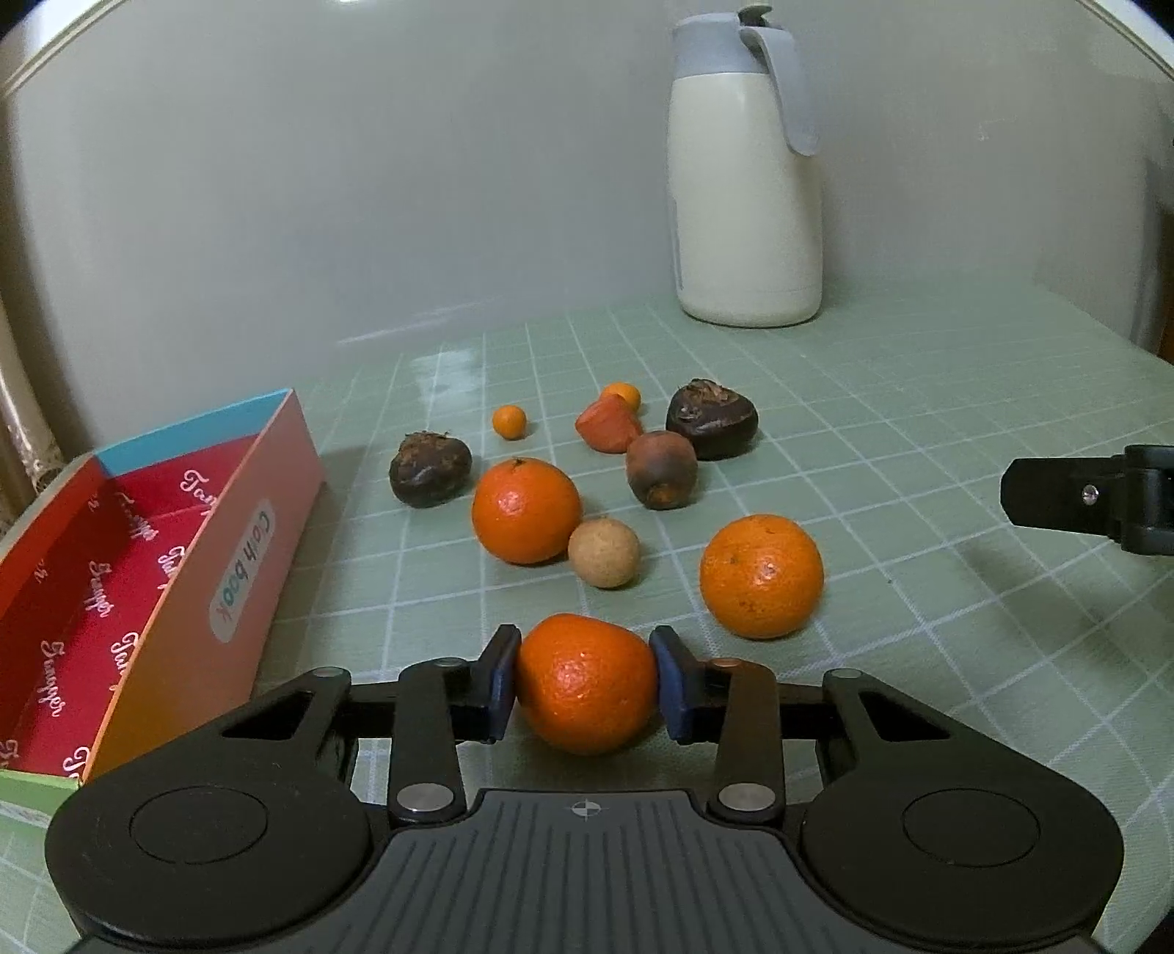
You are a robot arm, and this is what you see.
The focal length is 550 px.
What's the minimum gripper opening that fits around the tan round fruit located at (x=604, y=552) (cm)? Leave out the unit.
2.6

Which is farther out, the grey lid located at (x=712, y=47) or the tan round fruit located at (x=604, y=552)?
grey lid

Camera distance of the open red box located at (x=221, y=588) (cm)? Leave out the unit.
16.1

